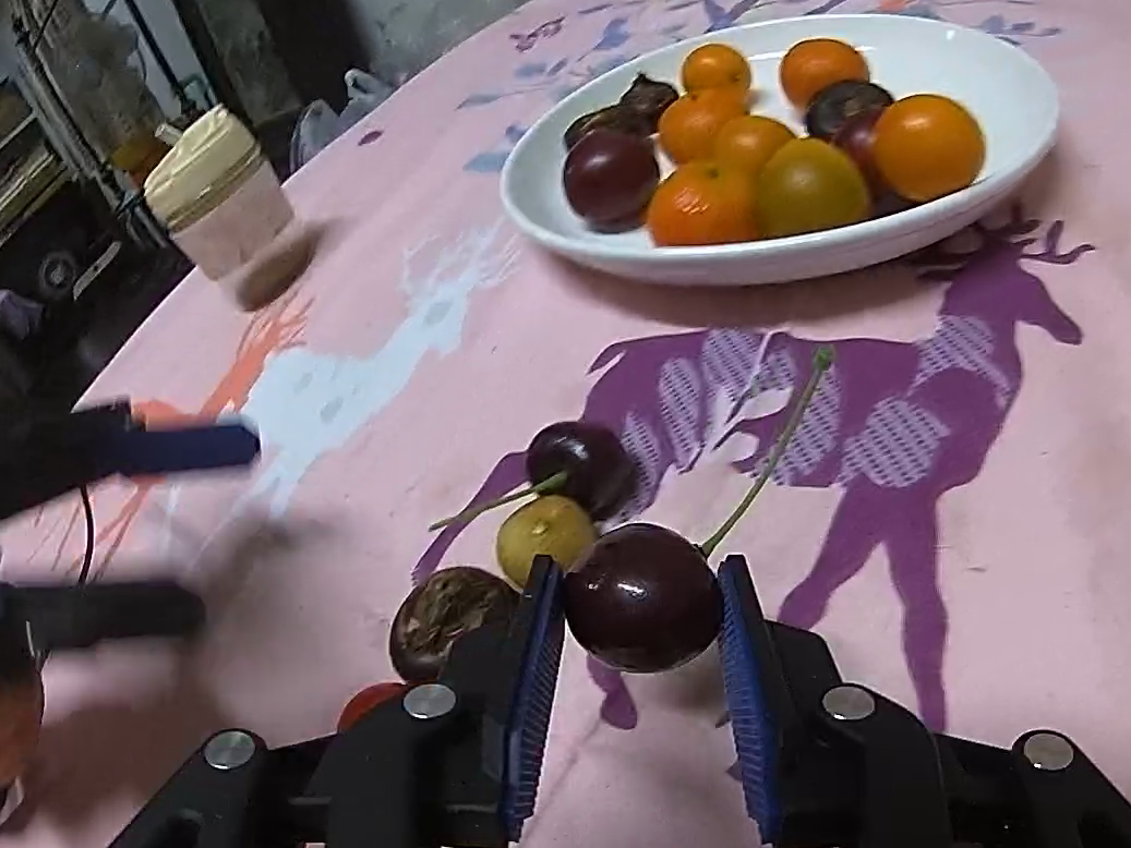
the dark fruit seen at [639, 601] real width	3 cm
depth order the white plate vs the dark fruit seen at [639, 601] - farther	the white plate
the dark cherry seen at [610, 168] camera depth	26 cm
